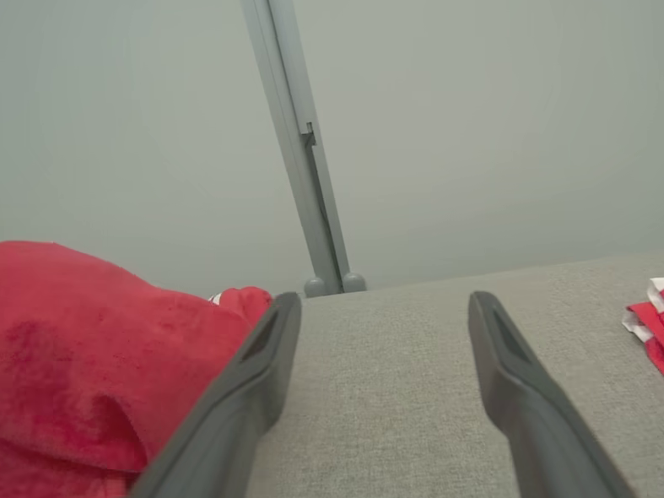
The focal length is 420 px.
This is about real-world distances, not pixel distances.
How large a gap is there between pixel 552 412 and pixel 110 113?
773 mm

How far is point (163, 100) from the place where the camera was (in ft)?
2.219

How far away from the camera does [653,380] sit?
0.218m

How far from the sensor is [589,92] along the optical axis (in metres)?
0.586

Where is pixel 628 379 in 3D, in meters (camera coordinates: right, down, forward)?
(0.172, 0.076, 0.222)

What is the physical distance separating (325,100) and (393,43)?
128mm

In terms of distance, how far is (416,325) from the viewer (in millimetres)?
332

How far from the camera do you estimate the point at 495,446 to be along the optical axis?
0.202m

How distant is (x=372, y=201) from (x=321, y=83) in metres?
0.196

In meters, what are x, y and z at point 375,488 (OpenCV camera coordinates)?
(0.020, 0.116, 0.196)

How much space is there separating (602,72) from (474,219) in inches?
11.12

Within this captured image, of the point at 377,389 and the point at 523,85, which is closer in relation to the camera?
the point at 377,389

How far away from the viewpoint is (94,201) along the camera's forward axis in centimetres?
75.9

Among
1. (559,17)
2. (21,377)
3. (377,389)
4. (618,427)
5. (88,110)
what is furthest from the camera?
(88,110)

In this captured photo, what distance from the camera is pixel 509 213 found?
67.4 centimetres

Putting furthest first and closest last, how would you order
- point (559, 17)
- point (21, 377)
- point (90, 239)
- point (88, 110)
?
point (90, 239) → point (88, 110) → point (559, 17) → point (21, 377)

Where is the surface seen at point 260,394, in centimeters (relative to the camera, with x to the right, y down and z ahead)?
(-1.4, 2.8, 8.1)

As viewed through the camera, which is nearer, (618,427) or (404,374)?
(618,427)

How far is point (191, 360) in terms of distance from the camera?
0.641 ft

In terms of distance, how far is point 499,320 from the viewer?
0.088m

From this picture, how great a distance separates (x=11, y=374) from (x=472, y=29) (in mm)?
631

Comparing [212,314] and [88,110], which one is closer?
[212,314]

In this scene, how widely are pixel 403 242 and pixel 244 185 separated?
11.22 inches
